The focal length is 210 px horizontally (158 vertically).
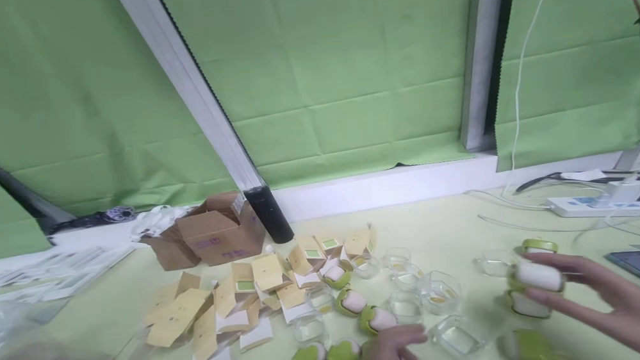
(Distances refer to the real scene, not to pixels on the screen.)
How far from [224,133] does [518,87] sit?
78.5 centimetres

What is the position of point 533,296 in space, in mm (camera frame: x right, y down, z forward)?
(220, 159, 189)

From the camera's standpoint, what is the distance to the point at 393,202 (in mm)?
687

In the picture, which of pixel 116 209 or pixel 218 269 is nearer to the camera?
pixel 218 269

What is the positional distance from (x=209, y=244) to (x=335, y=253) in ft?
1.077

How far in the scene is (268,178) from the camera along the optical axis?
75.4 cm

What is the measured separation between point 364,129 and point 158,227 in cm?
70.7

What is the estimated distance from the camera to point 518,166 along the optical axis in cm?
61.5

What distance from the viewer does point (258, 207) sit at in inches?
20.89

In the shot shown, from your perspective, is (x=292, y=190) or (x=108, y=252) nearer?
(x=292, y=190)

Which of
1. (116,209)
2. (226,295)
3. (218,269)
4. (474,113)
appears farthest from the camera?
(116,209)

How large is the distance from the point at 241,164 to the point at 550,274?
718 millimetres

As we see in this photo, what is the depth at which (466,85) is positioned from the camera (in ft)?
1.950

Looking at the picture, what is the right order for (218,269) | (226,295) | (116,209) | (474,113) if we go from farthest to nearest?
(116,209) > (474,113) > (218,269) > (226,295)

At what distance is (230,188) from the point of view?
0.774 meters

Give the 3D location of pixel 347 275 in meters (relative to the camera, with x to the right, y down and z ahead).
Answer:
(0.055, 0.251, 0.385)

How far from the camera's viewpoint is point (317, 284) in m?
0.380

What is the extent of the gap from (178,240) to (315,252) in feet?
1.248

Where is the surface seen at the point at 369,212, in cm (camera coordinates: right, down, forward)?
(17.0, 14.8, 67.8)

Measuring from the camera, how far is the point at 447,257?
1.336 ft

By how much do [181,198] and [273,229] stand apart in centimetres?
50.6

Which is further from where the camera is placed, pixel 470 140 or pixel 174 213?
pixel 470 140

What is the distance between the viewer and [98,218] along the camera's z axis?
0.715m
